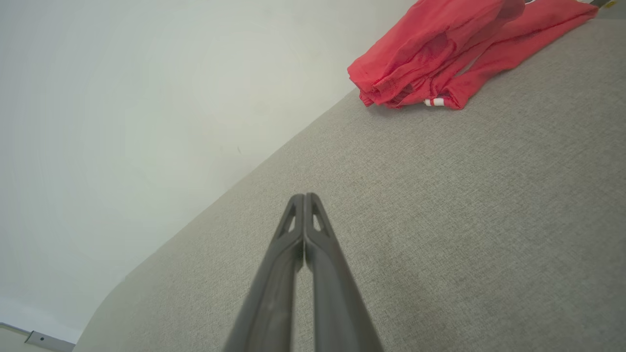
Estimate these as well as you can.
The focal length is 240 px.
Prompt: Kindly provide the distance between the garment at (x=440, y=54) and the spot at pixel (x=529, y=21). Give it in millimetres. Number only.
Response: 81

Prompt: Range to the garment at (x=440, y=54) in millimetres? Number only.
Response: 217

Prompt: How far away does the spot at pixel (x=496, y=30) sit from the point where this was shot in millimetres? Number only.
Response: 202

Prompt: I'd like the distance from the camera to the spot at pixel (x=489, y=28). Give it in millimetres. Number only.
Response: 201

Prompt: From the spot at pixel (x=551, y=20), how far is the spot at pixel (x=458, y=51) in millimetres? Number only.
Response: 87

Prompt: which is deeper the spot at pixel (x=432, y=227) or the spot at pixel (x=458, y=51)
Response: spot at pixel (x=458, y=51)

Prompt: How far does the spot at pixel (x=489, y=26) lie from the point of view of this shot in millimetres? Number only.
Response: 199

